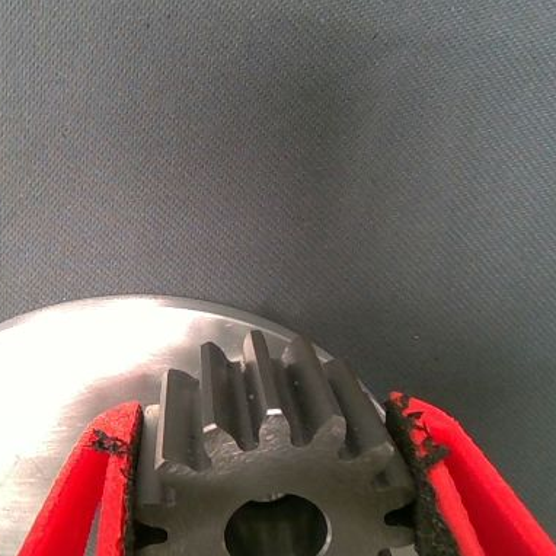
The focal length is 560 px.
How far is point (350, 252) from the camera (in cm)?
12.0
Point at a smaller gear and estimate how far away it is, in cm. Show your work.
Location: (274, 476)
Endpoints: (138, 478), (409, 478)
Span in the image = 409 - 138 = 271 px
Physical span ≈ 3.9 cm
Distance from the camera = focal length × physical span / span in the image = 560 × 3.9 / 271 = 8.1 cm
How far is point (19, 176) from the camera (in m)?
0.111
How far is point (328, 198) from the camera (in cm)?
11.7
